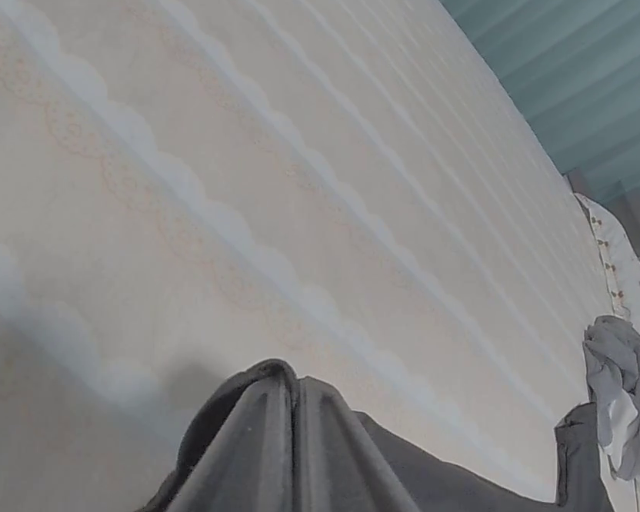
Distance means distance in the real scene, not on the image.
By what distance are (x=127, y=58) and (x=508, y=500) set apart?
368 millimetres

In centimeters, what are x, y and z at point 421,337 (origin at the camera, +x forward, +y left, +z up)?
(24.5, -6.2, -5.0)

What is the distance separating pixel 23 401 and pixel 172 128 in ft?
0.393

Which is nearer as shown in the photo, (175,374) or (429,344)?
(175,374)

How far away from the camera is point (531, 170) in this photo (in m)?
0.775

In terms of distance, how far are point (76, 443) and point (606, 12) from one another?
5.503 ft

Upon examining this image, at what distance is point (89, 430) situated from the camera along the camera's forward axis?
0.341 ft

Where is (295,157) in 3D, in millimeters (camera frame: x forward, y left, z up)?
(216, 13, 54)

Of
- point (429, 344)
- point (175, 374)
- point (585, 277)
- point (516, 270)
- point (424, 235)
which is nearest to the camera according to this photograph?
point (175, 374)

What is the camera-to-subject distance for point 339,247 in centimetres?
21.7

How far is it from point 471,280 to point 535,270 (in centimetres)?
22.6

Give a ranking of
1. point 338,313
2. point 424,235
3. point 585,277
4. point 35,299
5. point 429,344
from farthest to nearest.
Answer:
point 585,277
point 424,235
point 429,344
point 338,313
point 35,299

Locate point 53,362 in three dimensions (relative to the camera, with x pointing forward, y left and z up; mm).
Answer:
(102, 76, -34)

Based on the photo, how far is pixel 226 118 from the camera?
0.610ft

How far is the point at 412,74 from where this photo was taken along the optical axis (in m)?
0.428

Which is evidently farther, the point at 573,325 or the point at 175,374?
the point at 573,325

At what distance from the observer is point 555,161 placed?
1.559 metres

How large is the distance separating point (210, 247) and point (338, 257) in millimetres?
78

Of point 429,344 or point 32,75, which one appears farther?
point 429,344

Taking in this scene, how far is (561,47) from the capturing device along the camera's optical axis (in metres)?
1.193

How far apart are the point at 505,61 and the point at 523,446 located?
1396mm

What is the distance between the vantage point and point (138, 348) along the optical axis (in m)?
0.123

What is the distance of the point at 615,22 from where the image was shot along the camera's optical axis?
1.068m
